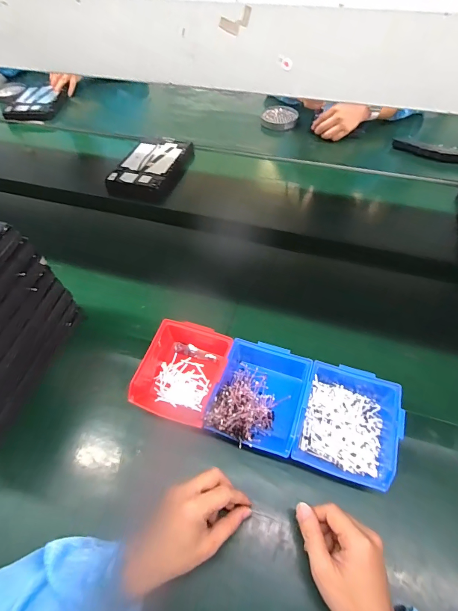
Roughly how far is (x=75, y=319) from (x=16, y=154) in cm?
119.8

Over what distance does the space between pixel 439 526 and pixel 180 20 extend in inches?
22.53

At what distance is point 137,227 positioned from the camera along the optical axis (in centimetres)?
144.3

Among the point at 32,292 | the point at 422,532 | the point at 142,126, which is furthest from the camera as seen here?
the point at 142,126

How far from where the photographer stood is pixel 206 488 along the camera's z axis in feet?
1.318

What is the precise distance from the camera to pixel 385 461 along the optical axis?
1.438ft

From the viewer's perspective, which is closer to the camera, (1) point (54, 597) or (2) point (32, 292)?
(1) point (54, 597)

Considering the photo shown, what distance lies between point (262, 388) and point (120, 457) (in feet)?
0.747

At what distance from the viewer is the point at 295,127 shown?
1.006 metres

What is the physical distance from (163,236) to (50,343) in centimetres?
99.6

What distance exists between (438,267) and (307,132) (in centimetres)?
54.6

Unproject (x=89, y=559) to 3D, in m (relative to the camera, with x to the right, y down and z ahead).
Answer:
(-0.155, 0.282, 0.377)

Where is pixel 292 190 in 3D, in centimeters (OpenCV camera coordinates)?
(21.9, -39.5, 116.4)

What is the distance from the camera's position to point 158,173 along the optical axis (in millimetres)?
867

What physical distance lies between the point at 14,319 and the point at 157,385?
0.221 m

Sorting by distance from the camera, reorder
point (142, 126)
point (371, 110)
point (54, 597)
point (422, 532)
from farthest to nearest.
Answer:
1. point (142, 126)
2. point (371, 110)
3. point (422, 532)
4. point (54, 597)

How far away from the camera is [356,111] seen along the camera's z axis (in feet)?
3.009

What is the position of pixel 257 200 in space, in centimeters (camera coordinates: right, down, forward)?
(10.5, -37.9, 122.7)

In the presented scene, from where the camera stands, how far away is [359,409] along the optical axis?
0.477 metres

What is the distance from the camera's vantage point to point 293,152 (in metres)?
1.004

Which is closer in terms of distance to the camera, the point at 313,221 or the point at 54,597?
the point at 54,597

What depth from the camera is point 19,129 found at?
3.590ft

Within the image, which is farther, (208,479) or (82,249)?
(82,249)
